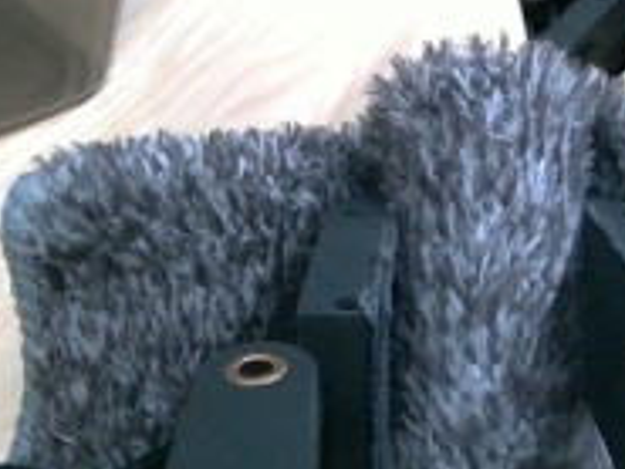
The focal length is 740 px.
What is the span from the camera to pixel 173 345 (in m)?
0.114

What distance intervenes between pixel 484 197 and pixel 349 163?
29 millimetres

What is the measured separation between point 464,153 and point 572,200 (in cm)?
1.7

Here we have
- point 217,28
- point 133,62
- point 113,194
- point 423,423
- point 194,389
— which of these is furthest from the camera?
point 217,28

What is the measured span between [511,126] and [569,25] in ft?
0.415

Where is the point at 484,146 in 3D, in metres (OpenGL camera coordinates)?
(0.023, 0.012, -0.094)

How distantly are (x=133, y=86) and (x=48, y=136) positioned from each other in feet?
0.148

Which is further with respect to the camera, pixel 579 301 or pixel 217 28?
pixel 217 28

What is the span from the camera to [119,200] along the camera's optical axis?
4.36 inches

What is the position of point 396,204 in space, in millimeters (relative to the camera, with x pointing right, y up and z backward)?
(12, 4, -101)

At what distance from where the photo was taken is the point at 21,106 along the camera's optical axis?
0.273m

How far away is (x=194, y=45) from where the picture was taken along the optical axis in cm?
34.0

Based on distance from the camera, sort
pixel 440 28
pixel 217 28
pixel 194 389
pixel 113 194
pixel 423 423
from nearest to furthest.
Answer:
pixel 194 389 → pixel 423 423 → pixel 113 194 → pixel 217 28 → pixel 440 28

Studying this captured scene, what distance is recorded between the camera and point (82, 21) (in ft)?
0.874

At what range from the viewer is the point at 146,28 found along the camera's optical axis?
340 mm

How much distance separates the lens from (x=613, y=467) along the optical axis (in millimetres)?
93

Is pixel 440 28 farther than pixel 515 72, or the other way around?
pixel 440 28

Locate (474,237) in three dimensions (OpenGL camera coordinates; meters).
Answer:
(0.021, 0.000, -0.092)

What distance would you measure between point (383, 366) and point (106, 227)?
4.9cm

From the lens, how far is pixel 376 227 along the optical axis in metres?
0.095

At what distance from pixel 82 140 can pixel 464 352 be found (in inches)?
8.83

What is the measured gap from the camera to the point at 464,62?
10.1 centimetres

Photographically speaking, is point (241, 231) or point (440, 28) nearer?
point (241, 231)
